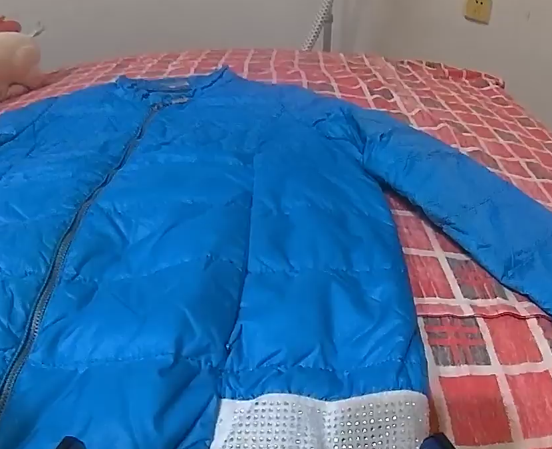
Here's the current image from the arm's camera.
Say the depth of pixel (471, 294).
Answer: Maybe 26.0cm.
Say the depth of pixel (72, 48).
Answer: Maybe 114.6cm.
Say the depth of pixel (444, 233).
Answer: Maybe 31.6cm.
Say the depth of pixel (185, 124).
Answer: Maybe 42.3cm.
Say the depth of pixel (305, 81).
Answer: Maybe 62.2cm.
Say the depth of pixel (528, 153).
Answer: Maybe 48.6cm.
